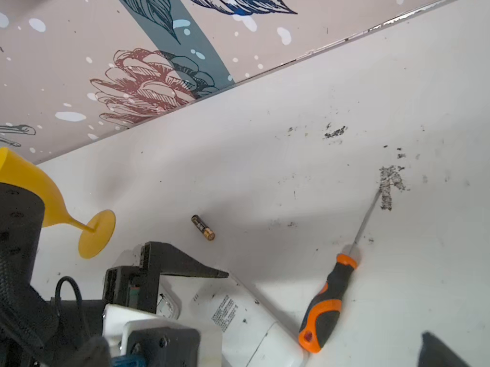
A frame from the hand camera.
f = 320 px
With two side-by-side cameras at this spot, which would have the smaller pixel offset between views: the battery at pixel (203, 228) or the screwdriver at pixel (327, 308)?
the battery
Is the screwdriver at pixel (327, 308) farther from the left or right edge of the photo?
left
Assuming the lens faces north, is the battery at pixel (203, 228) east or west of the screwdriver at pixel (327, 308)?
west
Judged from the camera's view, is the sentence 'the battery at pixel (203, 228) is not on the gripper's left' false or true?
false
